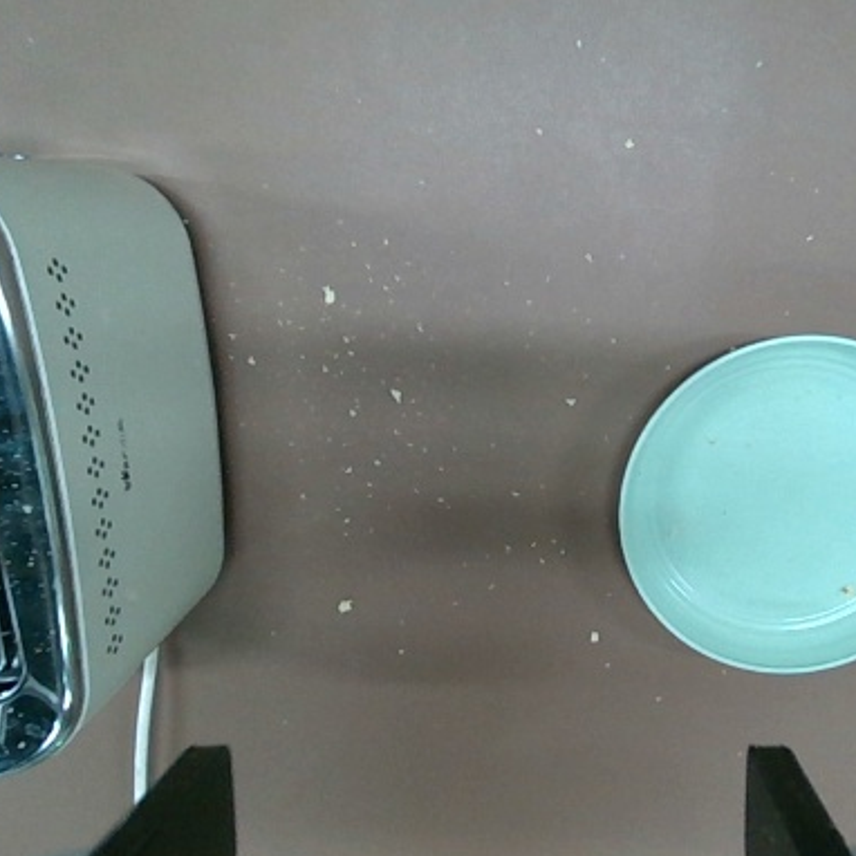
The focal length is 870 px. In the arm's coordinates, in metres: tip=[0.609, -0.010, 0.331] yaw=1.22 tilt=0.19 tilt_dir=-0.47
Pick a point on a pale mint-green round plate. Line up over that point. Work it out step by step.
Pale mint-green round plate: at (801, 487)
Spot straight below the gripper: (541, 383)
Gap right in the image: about 0.148 m
Gap up in the image: about -0.063 m
Image right, in the arm's axes = (cos(yaw), sin(yaw)) = (cos(1.22), sin(1.22)) = (0.344, 0.939)
Image up, in the arm's axes = (-sin(yaw), cos(yaw)) = (-0.939, 0.344)
Move = gap right * image right + gap up * image up = 0.148 * (0.344, 0.939) + (-0.063) * (-0.939, 0.344) = (0.110, 0.117) m
Target = tip + move = (0.609, -0.010) + (0.110, 0.117) = (0.719, 0.107) m
Distance to move = sqrt(0.110^2 + 0.117^2) = 0.161 m
Lined up before moving (within 0.02 m)? 0.161 >= 0.02, so no
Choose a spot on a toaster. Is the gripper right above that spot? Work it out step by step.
Toaster: at (25, 460)
Spot straight below the gripper: (541, 383)
Gap right in the image: about -0.183 m
Gap up in the image: about 0.014 m (as if seen from straight overhead; perspective puts the point's pixel below the landing spot)
Image right, in the arm's axes = (cos(yaw), sin(yaw)) = (cos(1.22), sin(1.22)) = (0.344, 0.939)
Image up, in the arm's axes = (-sin(yaw), cos(yaw)) = (-0.939, 0.344)
Move = gap right * image right + gap up * image up = -0.183 * (0.344, 0.939) + 0.014 * (-0.939, 0.344) = (-0.076, -0.167) m
Target = tip + move = (0.609, -0.010) + (-0.076, -0.167) = (0.533, -0.177) m
Distance to move = sqrt((-0.076)^2 + (-0.167)^2) = 0.183 m
Lined up (within 0.02 m)? 0.183 >= 0.02, so no
